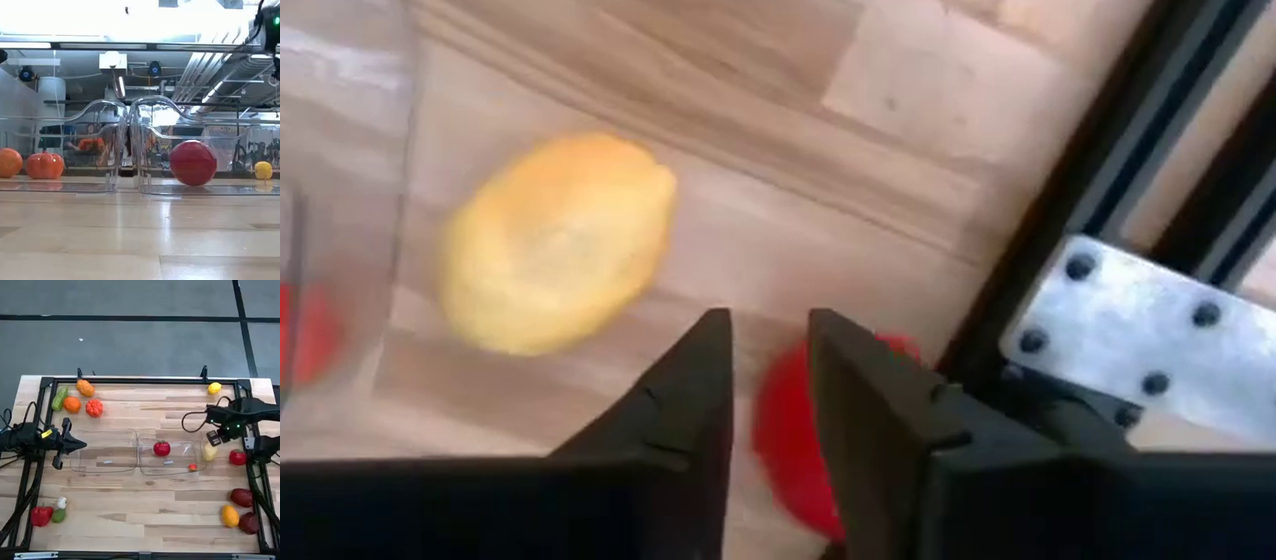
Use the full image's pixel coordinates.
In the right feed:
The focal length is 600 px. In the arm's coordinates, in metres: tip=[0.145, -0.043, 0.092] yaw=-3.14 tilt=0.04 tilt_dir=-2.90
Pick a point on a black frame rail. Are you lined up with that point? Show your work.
Black frame rail: at (1154, 140)
Going straight down, the gripper lands at: (743, 184)
Gap right in the picture: about 0.132 m
Gap up in the picture: about 0.019 m
Picture right, in the arm's axes = (cos(yaw), sin(yaw)) = (cos(-3.14), sin(-3.14)) = (-1.000, -0.002)
Picture up, in the arm's axes = (-sin(yaw), cos(yaw)) = (0.002, -1.000)
Move = gap right * picture right + gap up * picture up = 0.132 * (-1.000, -0.002) + 0.019 * (0.002, -1.000) = (-0.132, -0.019) m
Goal = tip + move = (0.145, -0.043) + (-0.132, -0.019) = (0.013, -0.062) m
Distance to move = sqrt((-0.132)^2 + (-0.019)^2) = 0.133 m
Lined up (within 0.02 m)? 0.133 >= 0.02, so no
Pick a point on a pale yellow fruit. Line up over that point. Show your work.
Pale yellow fruit: at (559, 240)
Going straight down, the gripper lands at: (743, 184)
Gap right in the picture: about -0.052 m
Gap up in the picture: about 0.000 m
Picture right, in the arm's axes = (cos(yaw), sin(yaw)) = (cos(-3.14), sin(-3.14)) = (-1.000, -0.002)
Picture up, in the arm's axes = (-sin(yaw), cos(yaw)) = (0.002, -1.000)
Move = gap right * picture right + gap up * picture up = -0.052 * (-1.000, -0.002) + 0.000 * (0.002, -1.000) = (0.052, 0.000) m
Goal = tip + move = (0.145, -0.043) + (0.052, 0.000) = (0.197, -0.043) m
Distance to move = sqrt(0.052^2 + 0.000^2) = 0.052 m
Lined up to begin with (within 0.02 m)? 0.052 >= 0.02, so no
